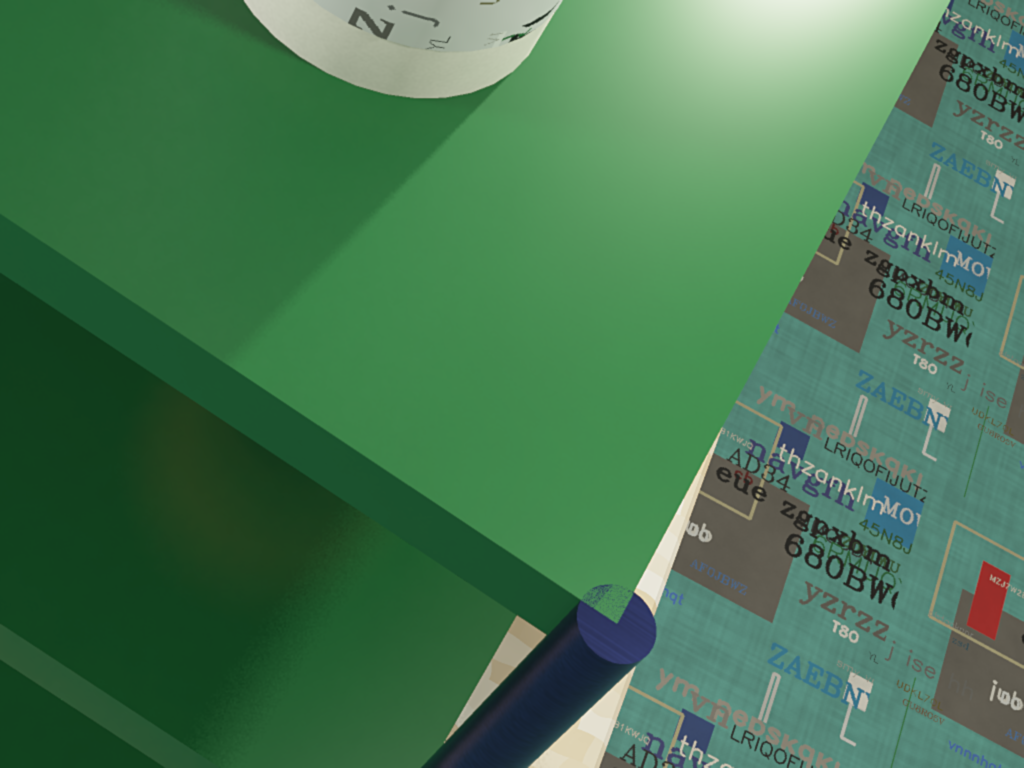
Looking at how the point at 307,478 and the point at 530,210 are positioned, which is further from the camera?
the point at 307,478

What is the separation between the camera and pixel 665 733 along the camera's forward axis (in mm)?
1739

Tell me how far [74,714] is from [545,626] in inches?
10.83

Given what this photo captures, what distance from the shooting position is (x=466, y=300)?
0.41 metres

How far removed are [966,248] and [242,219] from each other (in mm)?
1789

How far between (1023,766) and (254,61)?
155.2cm

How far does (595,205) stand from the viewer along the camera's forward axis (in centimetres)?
43.2

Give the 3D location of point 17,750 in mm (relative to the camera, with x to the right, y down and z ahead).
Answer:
(-138, 102, 624)

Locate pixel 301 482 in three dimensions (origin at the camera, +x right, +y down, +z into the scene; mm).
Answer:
(-51, 24, 539)

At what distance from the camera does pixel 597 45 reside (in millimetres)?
454

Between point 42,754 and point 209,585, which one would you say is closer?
point 209,585

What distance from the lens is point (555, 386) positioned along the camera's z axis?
0.41 meters

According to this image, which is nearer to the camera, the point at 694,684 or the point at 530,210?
the point at 530,210

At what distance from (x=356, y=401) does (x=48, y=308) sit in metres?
0.17

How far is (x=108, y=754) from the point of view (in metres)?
0.63

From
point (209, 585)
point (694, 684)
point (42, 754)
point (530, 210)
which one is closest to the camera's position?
point (530, 210)

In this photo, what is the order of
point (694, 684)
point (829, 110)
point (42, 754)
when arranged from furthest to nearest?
point (694, 684) → point (42, 754) → point (829, 110)

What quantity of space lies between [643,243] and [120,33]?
4.19 inches

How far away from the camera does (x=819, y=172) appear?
459 mm

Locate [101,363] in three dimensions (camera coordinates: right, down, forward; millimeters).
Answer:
(-98, -5, 535)

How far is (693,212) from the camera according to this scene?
1.446 ft

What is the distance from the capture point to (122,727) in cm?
50.3

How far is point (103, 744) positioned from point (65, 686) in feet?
0.45
